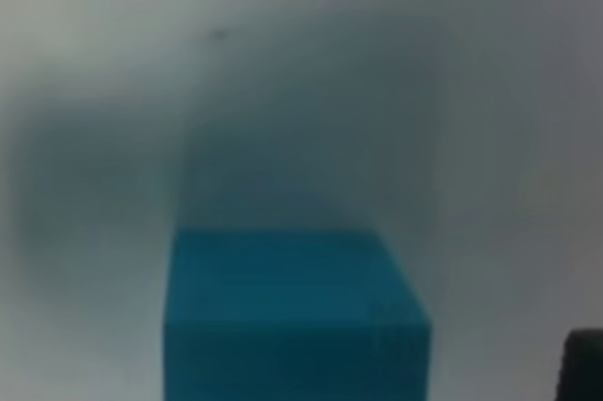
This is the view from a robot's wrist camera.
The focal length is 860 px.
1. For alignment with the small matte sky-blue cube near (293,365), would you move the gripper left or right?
right
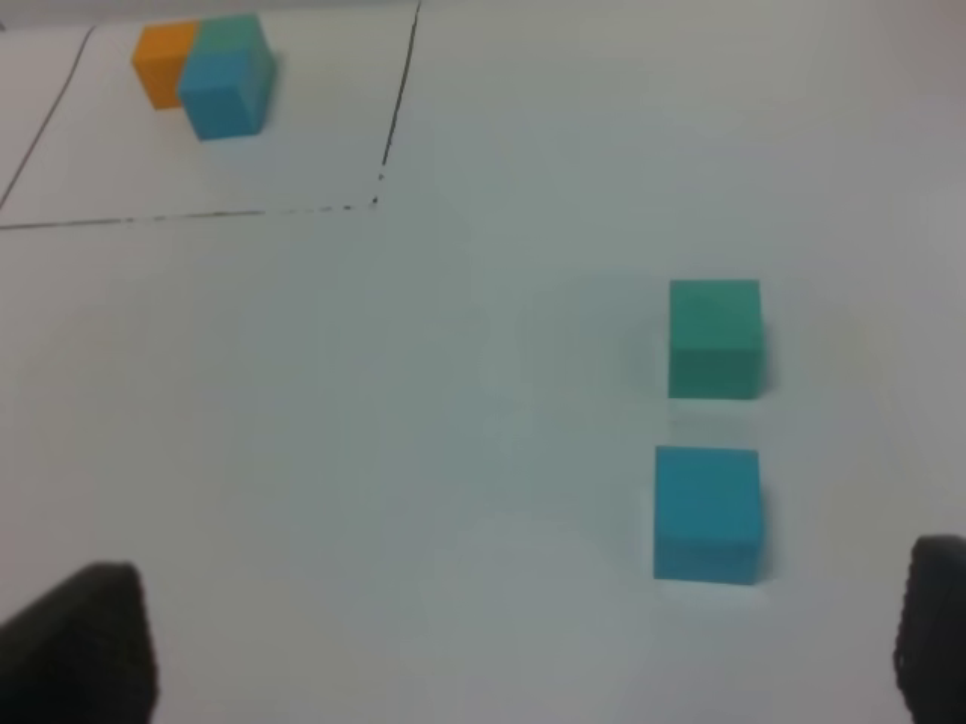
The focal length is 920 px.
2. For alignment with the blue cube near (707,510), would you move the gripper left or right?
right
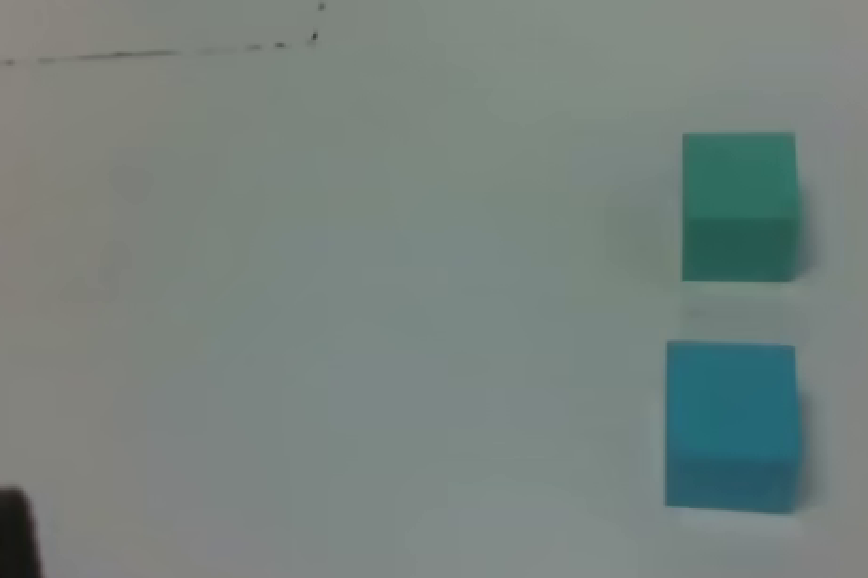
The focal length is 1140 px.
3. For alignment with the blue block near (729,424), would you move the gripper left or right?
right
